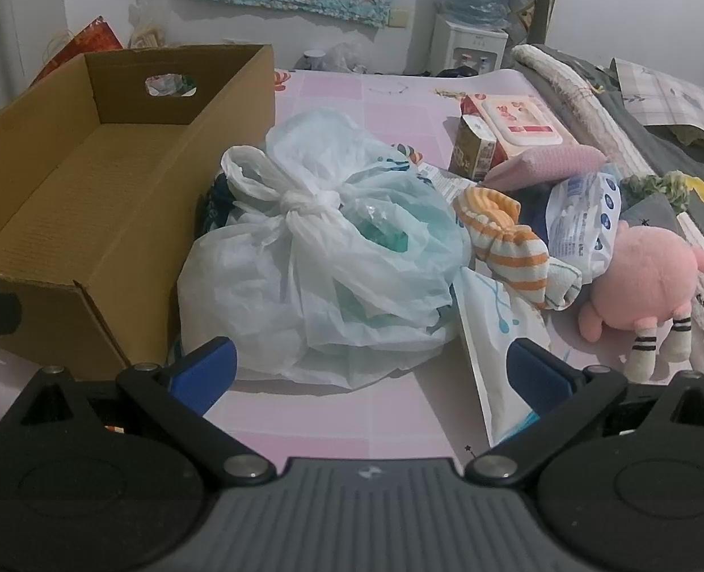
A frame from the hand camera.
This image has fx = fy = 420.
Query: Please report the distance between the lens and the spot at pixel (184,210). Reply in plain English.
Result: Close to 28.2 cm.
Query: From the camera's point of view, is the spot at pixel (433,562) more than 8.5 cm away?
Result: No
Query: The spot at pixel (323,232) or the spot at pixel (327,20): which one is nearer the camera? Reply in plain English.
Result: Closer: the spot at pixel (323,232)
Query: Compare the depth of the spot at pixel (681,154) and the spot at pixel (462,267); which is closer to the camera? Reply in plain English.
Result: The spot at pixel (462,267), by the look of it.
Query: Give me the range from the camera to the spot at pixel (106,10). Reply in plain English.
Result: It's about 126.4 cm away.
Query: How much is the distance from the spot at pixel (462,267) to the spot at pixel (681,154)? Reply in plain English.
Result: Approximately 56.5 cm.
